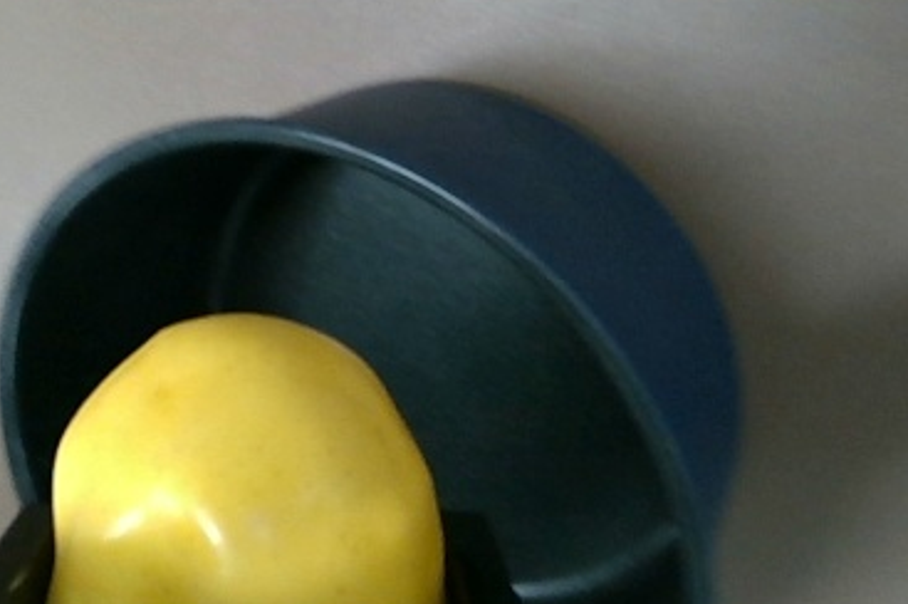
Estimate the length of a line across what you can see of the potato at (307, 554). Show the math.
Actual span ≈ 5.3 cm
Opposite edges: (55, 554), (444, 554)
Apparent span = 444 − 55 = 389 px
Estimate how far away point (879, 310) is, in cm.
20.7
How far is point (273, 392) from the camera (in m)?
0.130
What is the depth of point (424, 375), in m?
0.270
